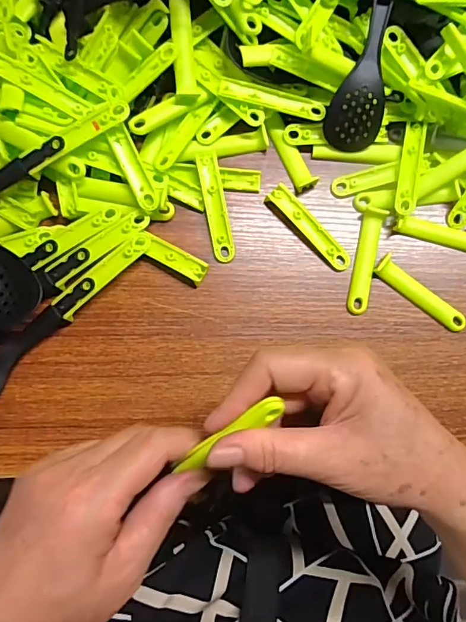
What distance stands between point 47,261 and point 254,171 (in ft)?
0.507

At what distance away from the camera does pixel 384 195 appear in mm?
338

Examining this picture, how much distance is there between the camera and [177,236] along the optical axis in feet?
1.084

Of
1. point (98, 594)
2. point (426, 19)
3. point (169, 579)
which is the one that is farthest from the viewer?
point (169, 579)

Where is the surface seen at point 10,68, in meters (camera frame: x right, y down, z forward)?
(-0.143, -0.158, 0.312)

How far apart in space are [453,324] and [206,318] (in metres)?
0.176

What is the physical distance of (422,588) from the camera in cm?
40.1

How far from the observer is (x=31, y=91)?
0.314 metres

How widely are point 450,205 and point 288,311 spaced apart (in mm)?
146

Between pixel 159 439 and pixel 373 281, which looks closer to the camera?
pixel 159 439

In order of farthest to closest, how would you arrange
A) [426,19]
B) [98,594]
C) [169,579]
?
[169,579]
[426,19]
[98,594]

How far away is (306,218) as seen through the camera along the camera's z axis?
0.329 m

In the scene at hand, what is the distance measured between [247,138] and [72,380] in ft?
0.685

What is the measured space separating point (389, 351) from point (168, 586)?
234mm

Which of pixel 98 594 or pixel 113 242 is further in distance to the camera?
pixel 113 242

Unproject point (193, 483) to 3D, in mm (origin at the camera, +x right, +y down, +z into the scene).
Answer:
(-21, 94, 255)

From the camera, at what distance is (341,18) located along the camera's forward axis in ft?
1.074

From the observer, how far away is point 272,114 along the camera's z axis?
1.106 feet

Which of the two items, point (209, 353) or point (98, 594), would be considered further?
point (209, 353)

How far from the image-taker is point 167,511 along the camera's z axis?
0.812 ft

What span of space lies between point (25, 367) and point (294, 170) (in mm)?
231

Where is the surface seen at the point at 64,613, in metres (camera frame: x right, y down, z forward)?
(-0.075, 0.136, 0.215)

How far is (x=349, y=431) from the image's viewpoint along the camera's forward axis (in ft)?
0.755
